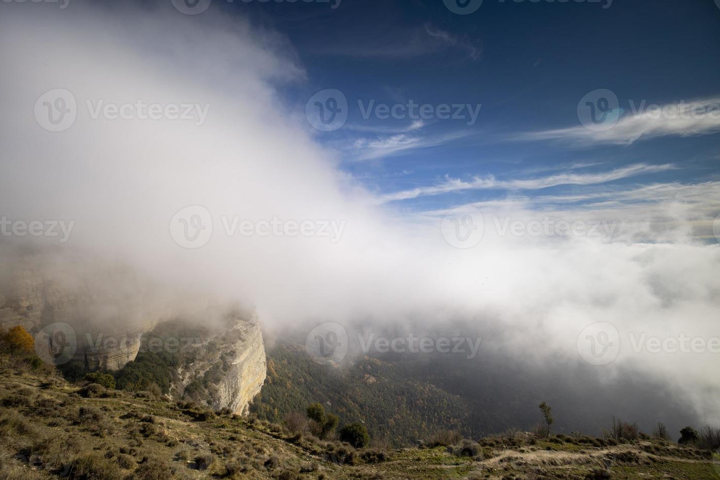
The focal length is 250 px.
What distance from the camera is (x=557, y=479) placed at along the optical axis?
1991 cm

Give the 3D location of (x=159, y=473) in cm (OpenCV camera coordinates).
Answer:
(-904, 1054, 1137)

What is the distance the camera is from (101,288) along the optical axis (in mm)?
76217

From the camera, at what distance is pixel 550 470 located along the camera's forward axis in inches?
888

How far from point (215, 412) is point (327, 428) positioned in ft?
112

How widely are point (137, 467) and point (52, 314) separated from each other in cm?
8844

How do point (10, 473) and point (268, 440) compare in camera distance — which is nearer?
point (10, 473)

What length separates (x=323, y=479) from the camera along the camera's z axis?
56.3 ft

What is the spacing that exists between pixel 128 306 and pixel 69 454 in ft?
286

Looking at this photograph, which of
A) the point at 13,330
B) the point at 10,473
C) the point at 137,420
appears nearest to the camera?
the point at 10,473

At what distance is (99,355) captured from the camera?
2368 inches

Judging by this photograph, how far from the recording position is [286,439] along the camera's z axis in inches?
925

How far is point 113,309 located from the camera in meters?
71.8

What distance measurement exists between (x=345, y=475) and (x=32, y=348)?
7408 cm

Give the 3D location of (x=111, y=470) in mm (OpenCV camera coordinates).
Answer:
(-9974, 9280, 10138)

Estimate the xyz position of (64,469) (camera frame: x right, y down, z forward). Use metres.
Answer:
(-11.18, 8.73, 9.60)

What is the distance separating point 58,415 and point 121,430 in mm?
3252

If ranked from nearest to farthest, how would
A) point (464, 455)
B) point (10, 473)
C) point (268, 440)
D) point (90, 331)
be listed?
point (10, 473), point (268, 440), point (464, 455), point (90, 331)

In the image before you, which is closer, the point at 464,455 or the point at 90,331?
the point at 464,455

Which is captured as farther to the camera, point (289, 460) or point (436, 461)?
point (436, 461)

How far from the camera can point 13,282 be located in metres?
64.1

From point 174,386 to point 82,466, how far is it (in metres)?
74.1

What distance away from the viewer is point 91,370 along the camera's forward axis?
5846cm
